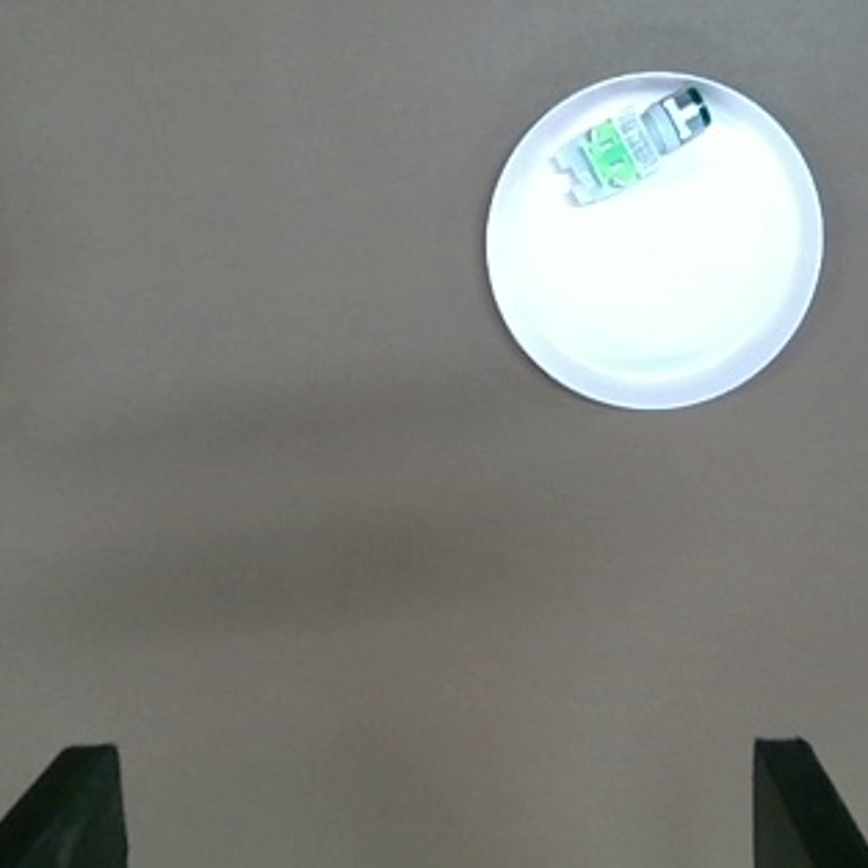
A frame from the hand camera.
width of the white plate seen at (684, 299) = 0.186m
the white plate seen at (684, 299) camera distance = 0.605m
